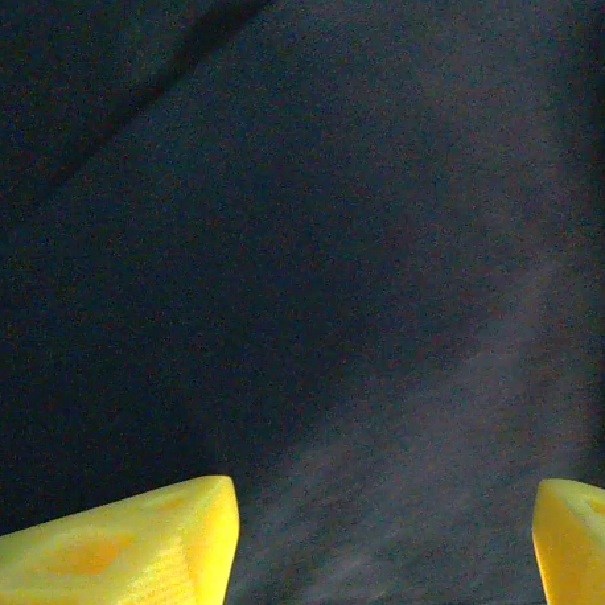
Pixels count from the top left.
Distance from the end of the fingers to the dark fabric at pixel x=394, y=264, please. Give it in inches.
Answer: 2.4 inches.
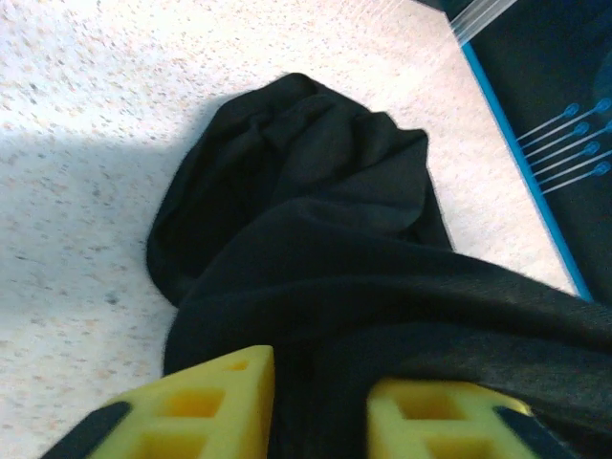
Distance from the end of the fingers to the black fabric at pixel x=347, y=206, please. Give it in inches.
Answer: 6.8 inches.
